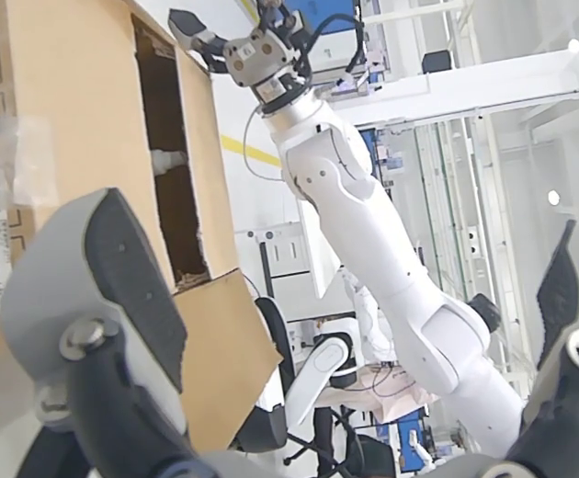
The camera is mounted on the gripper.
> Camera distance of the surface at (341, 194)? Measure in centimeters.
49.4 cm
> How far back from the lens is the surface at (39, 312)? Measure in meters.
0.090 m
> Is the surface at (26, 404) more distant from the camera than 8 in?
Yes
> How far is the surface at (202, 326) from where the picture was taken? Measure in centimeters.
40.6 cm
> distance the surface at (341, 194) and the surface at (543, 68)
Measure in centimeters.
571.8 cm
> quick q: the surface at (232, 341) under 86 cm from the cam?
Yes
